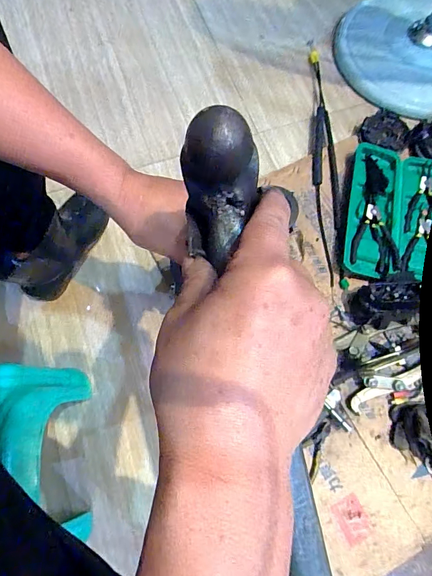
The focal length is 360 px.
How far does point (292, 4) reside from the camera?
40.50 inches

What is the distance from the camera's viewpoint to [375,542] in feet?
1.845

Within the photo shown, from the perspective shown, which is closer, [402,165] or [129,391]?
[129,391]

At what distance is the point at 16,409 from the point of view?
0.441m

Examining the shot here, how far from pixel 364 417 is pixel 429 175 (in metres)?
0.536

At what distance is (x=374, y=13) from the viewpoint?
96.6 cm

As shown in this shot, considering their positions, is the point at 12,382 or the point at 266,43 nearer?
the point at 12,382

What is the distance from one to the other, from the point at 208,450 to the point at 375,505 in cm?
60.0

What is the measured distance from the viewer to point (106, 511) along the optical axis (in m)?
0.577

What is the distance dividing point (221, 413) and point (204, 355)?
2.2cm

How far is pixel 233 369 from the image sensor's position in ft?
0.440

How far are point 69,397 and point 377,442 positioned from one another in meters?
0.509

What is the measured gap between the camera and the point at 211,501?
4.78 inches

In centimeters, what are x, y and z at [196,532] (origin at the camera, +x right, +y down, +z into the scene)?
(-0.6, 7.9, 11.7)

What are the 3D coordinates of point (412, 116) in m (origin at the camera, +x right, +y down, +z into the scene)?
(0.481, -0.421, 0.885)

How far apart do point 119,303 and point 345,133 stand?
647 mm

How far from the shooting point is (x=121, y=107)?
2.845 ft

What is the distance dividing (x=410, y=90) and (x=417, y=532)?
931 mm

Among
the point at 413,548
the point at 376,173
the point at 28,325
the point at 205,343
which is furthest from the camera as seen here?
the point at 376,173

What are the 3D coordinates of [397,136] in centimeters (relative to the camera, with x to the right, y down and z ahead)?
(41.5, -34.6, 82.8)

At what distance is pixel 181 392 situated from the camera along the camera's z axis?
139 millimetres

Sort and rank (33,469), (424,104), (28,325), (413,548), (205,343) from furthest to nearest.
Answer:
(424,104), (28,325), (413,548), (33,469), (205,343)

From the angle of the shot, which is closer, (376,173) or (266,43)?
(376,173)
